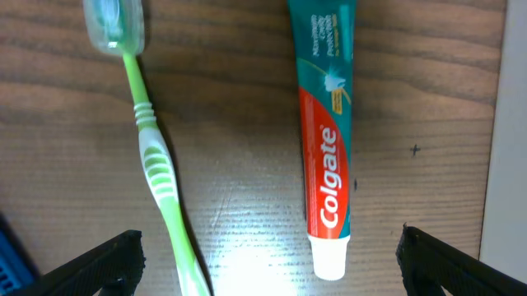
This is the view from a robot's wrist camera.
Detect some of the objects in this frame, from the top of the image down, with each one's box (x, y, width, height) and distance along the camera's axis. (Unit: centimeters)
1. green and white toothbrush: [84, 0, 126, 296]; 10.8 cm
2. red toothpaste tube: [289, 0, 67, 280]; 12.2 cm

